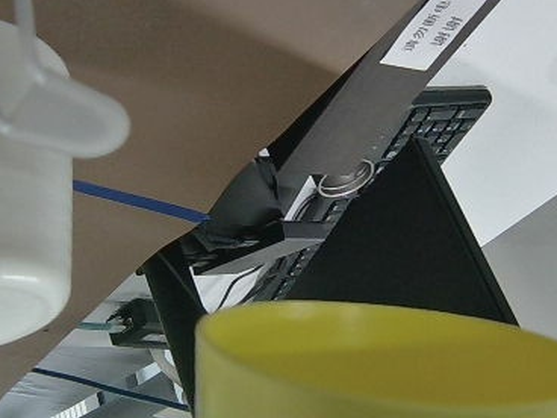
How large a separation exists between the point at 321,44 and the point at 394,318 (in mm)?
286

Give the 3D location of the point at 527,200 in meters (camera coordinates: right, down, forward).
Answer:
(0.362, -0.012, 1.005)

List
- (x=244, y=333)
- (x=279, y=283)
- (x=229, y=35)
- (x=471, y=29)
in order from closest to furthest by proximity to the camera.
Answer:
(x=244, y=333)
(x=229, y=35)
(x=471, y=29)
(x=279, y=283)

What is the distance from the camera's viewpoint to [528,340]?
0.448ft

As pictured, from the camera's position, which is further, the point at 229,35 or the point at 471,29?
the point at 471,29

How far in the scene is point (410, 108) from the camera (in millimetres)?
658

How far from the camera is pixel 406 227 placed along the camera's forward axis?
0.477 metres

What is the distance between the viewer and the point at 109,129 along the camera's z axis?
0.527ft

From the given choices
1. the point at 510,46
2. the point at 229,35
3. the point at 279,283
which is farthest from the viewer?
the point at 279,283

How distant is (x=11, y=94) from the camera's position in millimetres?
206

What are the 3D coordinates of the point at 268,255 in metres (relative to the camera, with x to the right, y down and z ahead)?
(-0.010, 0.048, 0.723)

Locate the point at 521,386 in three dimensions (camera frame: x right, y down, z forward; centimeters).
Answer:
(4.6, 3.4, 13.2)

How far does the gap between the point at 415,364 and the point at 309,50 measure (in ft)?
0.959

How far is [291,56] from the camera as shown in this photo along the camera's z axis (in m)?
0.408

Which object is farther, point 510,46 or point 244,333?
point 510,46

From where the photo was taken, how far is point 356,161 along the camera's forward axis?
606mm

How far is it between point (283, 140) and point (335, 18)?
17.5 cm

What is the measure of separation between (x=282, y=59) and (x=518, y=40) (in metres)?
0.349

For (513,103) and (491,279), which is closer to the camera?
(491,279)

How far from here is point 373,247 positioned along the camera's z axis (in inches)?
20.04

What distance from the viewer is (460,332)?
0.476ft

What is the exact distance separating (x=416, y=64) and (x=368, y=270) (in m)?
0.158

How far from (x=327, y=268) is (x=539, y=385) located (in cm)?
43.4
